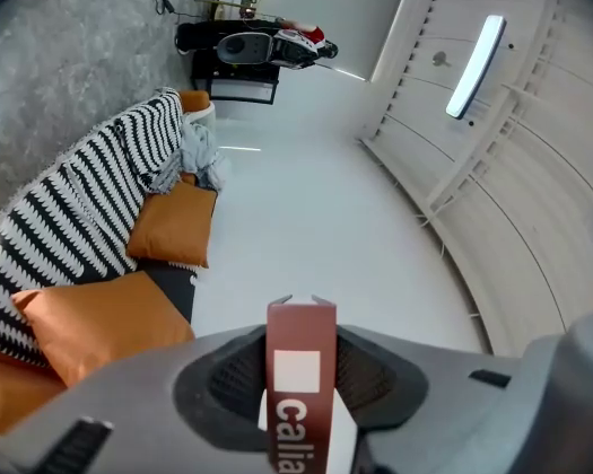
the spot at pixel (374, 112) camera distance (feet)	7.6
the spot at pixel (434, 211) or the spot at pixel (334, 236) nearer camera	spot at pixel (334, 236)
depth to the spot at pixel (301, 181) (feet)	5.2
